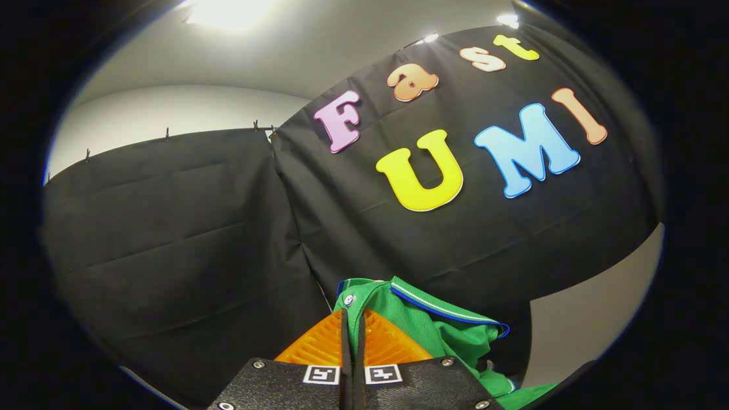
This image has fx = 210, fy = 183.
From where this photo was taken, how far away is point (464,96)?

Roughly 71.1 cm.

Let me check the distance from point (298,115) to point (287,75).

Roughly 146.3 cm.

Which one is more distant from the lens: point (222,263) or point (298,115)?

Point (298,115).

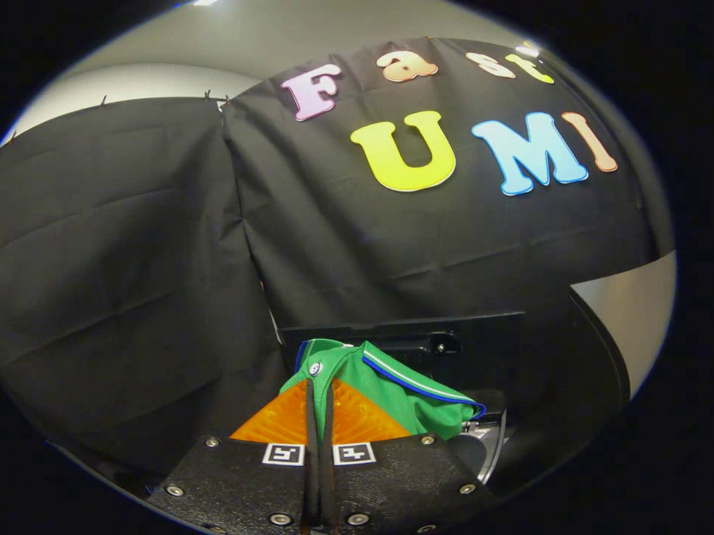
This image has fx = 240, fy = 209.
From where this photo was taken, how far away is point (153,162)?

Roughly 54.9 cm.

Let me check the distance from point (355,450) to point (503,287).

Roughly 77.6 cm.

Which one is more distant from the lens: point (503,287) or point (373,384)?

Point (503,287).

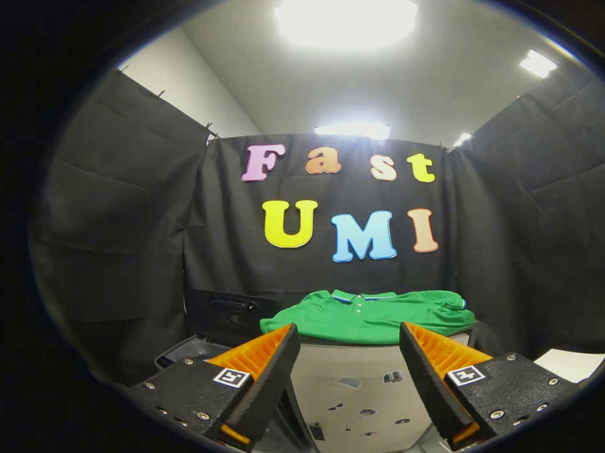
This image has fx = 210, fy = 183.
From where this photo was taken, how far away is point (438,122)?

Roughly 226.8 cm.

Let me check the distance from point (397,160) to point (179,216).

Roughly 143.1 cm.

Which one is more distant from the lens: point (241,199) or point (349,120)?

Point (349,120).

